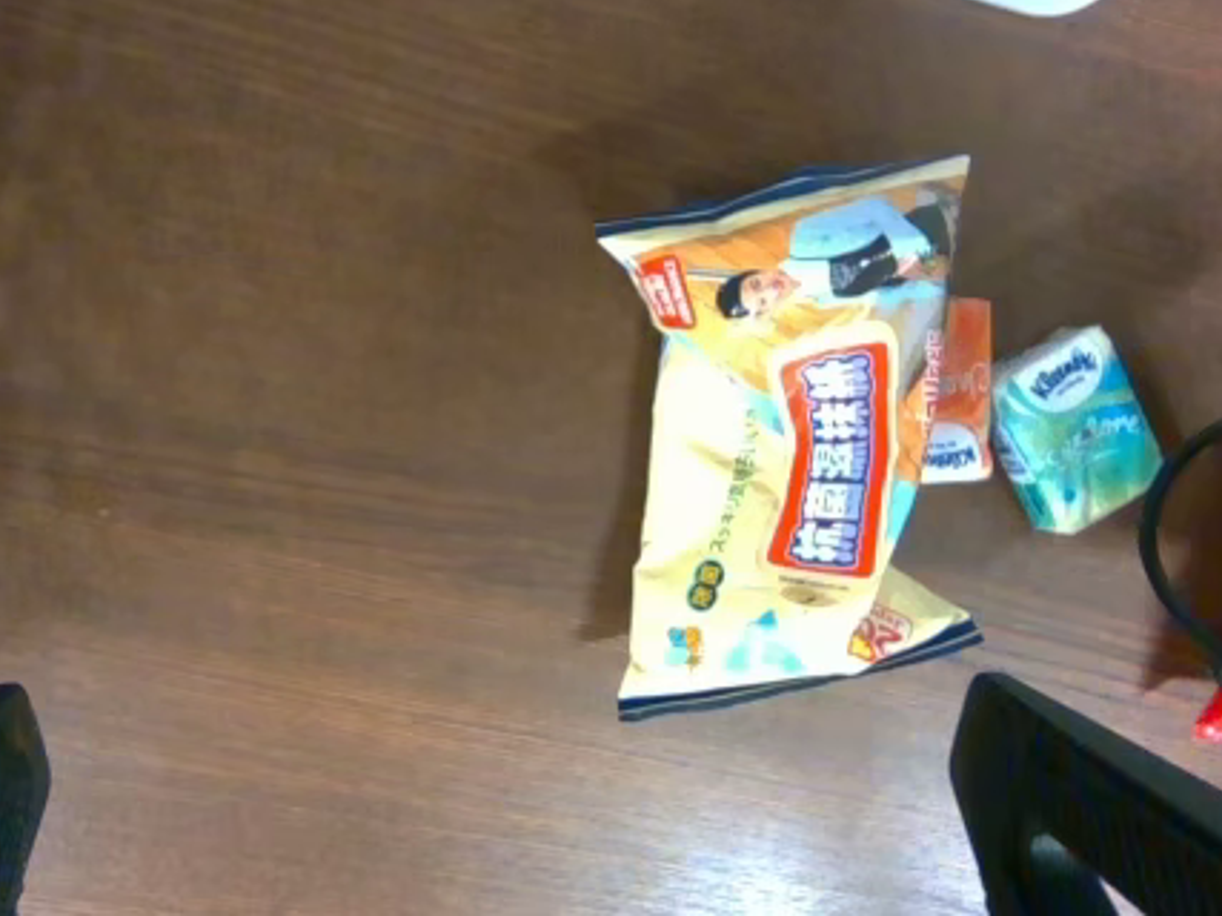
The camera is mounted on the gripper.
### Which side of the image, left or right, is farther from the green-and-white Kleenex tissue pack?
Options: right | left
left

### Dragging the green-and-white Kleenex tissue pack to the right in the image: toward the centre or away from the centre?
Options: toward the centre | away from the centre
away from the centre

